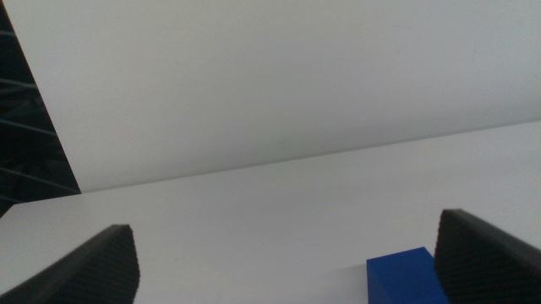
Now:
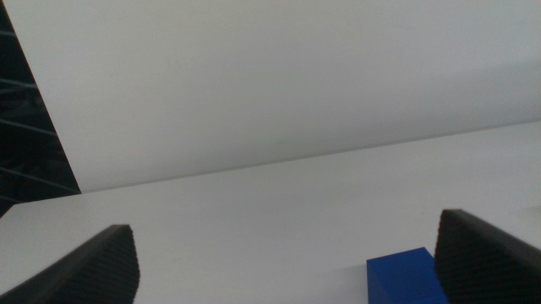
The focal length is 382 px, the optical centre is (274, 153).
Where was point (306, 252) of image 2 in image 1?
[306, 252]
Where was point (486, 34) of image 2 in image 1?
[486, 33]
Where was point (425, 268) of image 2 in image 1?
[425, 268]
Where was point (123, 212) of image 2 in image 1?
[123, 212]
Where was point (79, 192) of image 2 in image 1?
[78, 192]
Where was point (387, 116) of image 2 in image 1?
[387, 116]
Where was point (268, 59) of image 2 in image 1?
[268, 59]
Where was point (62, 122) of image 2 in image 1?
[62, 122]
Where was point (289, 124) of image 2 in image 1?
[289, 124]
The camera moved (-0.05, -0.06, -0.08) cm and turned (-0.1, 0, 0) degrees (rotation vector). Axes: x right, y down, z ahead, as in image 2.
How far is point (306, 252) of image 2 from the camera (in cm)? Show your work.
Same point in image 1: (306, 252)
Lens distortion: small
With the camera's turn undone = (306, 252) rotated by (0.1, 0, 0) degrees = (306, 251)
Parallax in y = 251 - 252 = -1 px, too small to triangulate
Estimated depth: about 40.1 cm
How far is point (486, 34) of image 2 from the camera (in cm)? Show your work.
Same point in image 1: (486, 33)
Lens distortion: small
With the camera's turn undone = (486, 33) rotated by (0.1, 0, 0) degrees = (486, 32)
Parallax in y = 32 - 34 = -2 px, too small to triangulate
Estimated depth: about 60.0 cm
